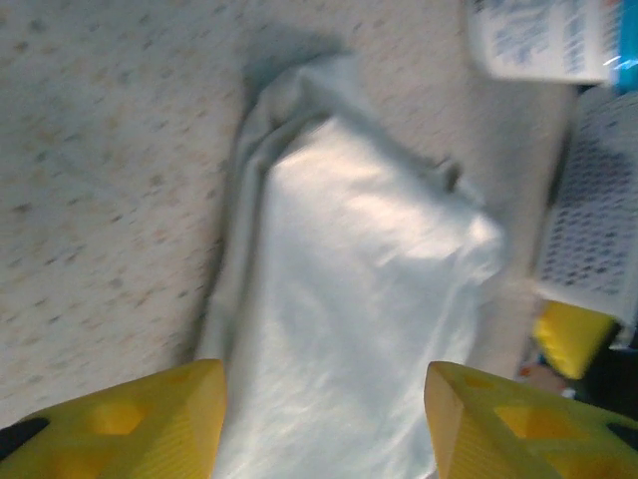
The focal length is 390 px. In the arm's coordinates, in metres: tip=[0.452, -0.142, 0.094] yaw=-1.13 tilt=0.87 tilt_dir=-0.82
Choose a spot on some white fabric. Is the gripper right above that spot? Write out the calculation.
White fabric: at (357, 261)
Where the gripper would land: (167, 296)
Error right in the image: about 0.087 m
Error up in the image: about -0.001 m
Image right, in the arm's axes = (cos(yaw), sin(yaw)) = (cos(-1.13), sin(-1.13)) = (0.427, -0.904)
Image up, in the arm's axes = (-sin(yaw), cos(yaw)) = (0.904, 0.427)
Move = error right * image right + error up * image up = 0.087 * (0.427, -0.904) + (-0.001) * (0.904, 0.427) = (0.036, -0.079) m
New position = tip + move = (0.452, -0.142) + (0.036, -0.079) = (0.488, -0.221) m
Length of the move = sqrt(0.036^2 + (-0.079)^2) = 0.087 m
Lined up (within 0.02 m)? 0.087 >= 0.02, so no
